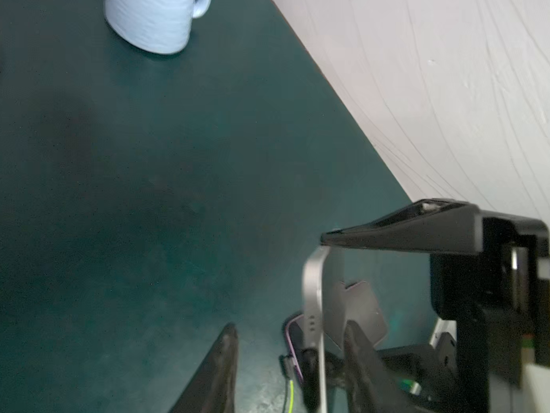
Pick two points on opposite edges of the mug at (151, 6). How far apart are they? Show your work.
Real size: about 13.0 cm
Edge pixels: (104, 6), (208, 6)
Apparent size = 208 - 104 = 104 px
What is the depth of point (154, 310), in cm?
24.4
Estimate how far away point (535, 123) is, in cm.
42.6
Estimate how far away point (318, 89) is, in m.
0.524
